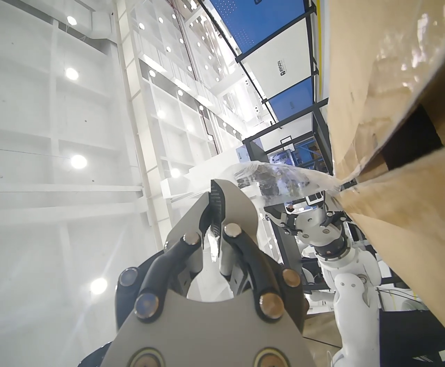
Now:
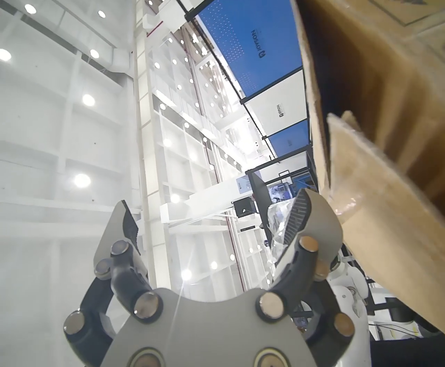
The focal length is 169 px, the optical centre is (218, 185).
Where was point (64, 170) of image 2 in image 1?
[59, 153]
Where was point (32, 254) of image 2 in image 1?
[41, 236]
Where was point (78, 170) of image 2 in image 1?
[73, 151]
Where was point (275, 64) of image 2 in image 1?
[274, 12]
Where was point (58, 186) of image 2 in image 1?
[55, 168]
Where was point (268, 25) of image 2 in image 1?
out of view
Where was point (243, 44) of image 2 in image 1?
out of view
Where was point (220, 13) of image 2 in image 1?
out of view
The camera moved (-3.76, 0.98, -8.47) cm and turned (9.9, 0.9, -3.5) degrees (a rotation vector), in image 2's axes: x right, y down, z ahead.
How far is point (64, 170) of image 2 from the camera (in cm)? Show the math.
Same point in image 1: (59, 153)
Lens distortion: too large to triangulate
Depth ≈ 321.2 cm
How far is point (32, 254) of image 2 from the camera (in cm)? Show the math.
Same point in image 1: (41, 236)
Lens distortion: too large to triangulate
Depth ≈ 238.4 cm
